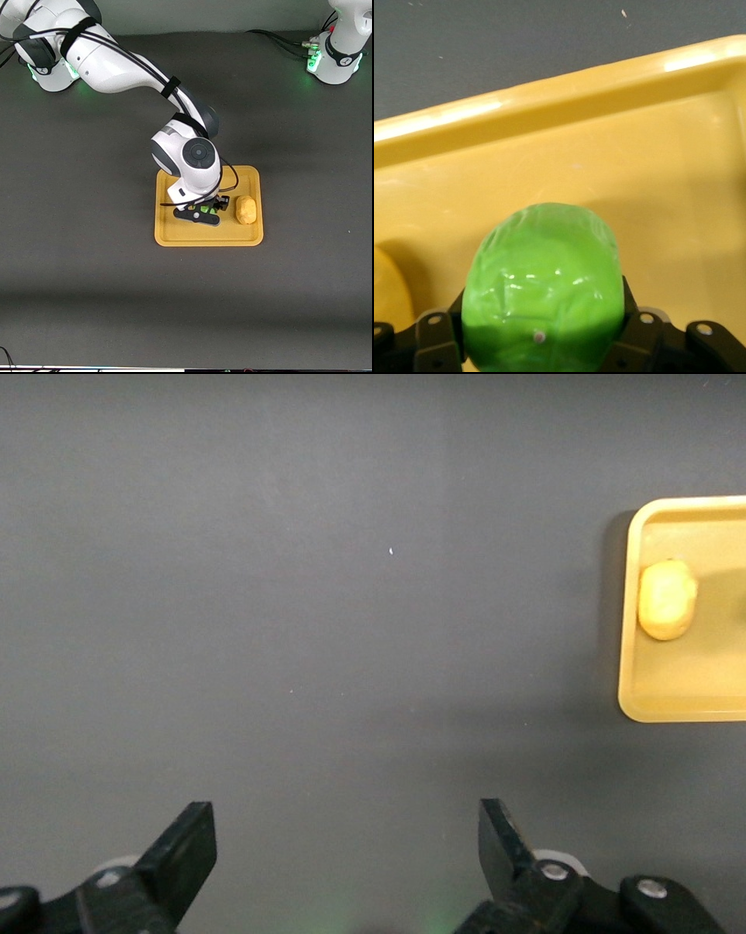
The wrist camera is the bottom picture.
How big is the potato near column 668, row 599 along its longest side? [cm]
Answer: 9.5 centimetres.
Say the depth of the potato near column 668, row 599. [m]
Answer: 0.510 metres.
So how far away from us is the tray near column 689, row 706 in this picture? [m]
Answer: 0.573 metres.
